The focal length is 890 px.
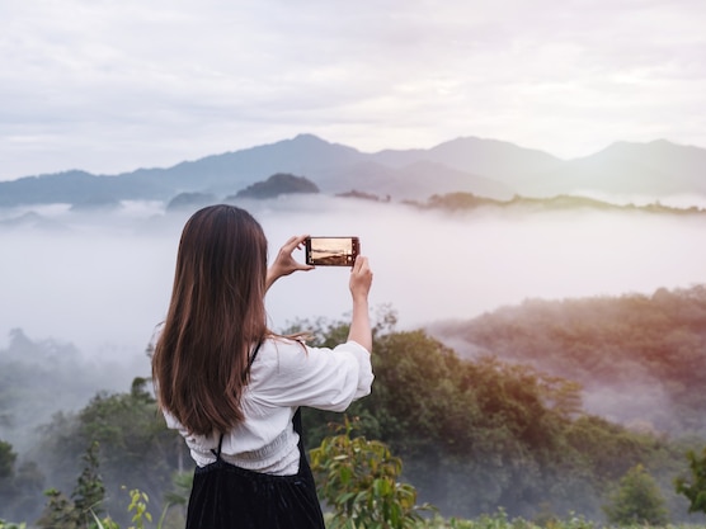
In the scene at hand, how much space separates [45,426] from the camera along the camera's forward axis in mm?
5959

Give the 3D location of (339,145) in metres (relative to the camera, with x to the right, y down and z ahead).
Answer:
(-0.09, -0.85, 6.33)

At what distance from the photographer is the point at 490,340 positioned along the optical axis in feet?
19.5

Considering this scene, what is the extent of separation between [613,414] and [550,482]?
63cm

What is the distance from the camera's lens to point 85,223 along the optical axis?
6551 millimetres

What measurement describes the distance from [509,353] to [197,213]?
189 inches

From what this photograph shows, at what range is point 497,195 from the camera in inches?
253

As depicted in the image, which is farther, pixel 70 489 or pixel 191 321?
pixel 70 489

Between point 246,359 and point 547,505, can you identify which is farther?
point 547,505

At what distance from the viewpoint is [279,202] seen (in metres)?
6.45

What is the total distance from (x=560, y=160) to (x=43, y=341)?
12.3 feet

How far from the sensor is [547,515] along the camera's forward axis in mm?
5571

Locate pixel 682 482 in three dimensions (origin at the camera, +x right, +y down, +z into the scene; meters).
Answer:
(1.82, 1.20, 4.87)

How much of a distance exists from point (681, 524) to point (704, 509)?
150 mm

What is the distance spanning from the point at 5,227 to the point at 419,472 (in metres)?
3.39

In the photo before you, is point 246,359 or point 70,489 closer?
point 246,359

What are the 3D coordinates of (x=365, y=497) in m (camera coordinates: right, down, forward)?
(0.04, 0.70, 2.66)

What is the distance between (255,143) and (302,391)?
17.0 ft

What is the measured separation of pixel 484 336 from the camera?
19.4ft

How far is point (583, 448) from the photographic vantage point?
5.75 m

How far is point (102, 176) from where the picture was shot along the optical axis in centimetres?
658
